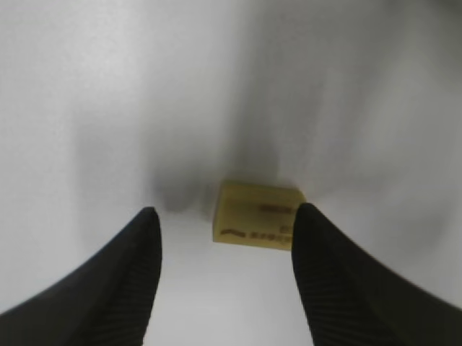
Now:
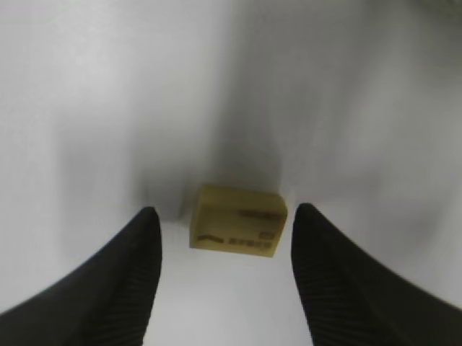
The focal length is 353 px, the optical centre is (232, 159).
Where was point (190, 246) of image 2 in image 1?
[213, 240]
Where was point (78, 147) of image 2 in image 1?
[107, 145]
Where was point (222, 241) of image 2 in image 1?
[244, 235]
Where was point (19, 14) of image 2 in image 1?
[52, 20]
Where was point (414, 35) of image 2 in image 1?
[432, 31]
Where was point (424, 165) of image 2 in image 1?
[443, 159]
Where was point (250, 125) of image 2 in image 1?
[270, 121]
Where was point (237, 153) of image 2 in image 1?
[258, 150]
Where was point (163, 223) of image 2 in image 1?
[187, 217]
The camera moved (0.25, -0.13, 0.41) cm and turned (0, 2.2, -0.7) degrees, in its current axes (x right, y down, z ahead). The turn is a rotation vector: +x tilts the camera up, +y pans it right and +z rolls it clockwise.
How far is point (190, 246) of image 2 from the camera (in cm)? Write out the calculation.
In image 1: (213, 240)
Lens distortion: small
With the camera's turn undone = (213, 240) rotated by (0, -2.2, 0.7) degrees = (198, 240)
Parallax in x = 198 - 190 = 8 px, too small to triangulate
Depth ≈ 12.5 cm
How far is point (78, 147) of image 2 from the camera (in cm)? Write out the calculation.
In image 1: (107, 145)
Lens distortion: small
With the camera's turn undone = (107, 145) rotated by (0, -2.2, 0.7) degrees = (92, 143)
Parallax in x = 92 - 78 = 14 px
Pixels from centre = 92 - 232 = -140 px
Depth = (focal length · move right - pixels from centre · move ahead) / parallax = (353 · 0.25 - (-140) · 0.41) / 14 = (88.25 - (-57.4)) / 14 = 145.65 / 14 = 10.4 cm
